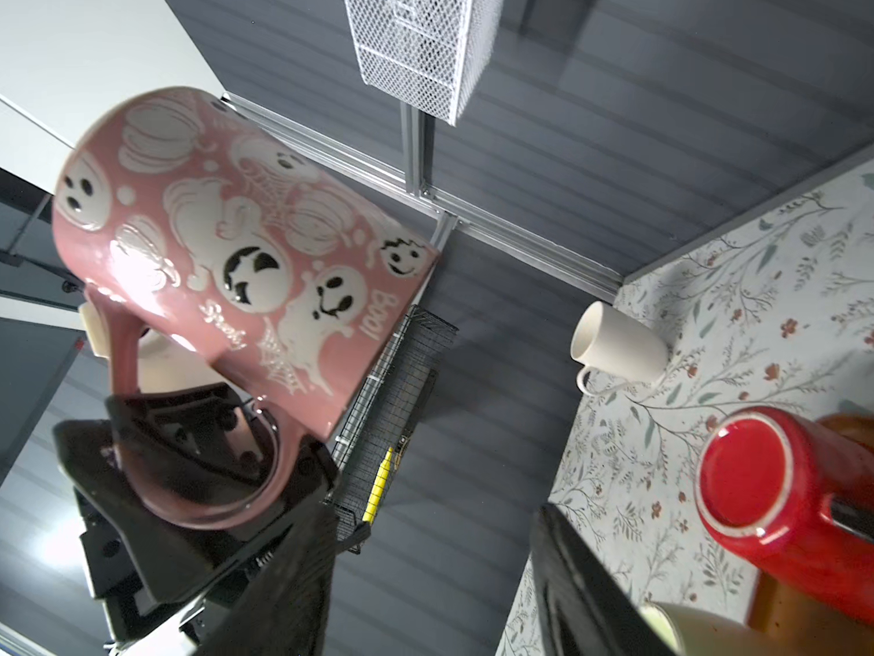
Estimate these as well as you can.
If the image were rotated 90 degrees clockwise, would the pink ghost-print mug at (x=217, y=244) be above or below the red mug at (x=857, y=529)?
above

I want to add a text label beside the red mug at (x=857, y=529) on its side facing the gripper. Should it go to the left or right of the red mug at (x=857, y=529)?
left

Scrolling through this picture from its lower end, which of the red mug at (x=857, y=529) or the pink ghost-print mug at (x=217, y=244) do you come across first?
the red mug

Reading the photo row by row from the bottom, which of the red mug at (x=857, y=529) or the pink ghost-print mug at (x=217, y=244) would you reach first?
the red mug

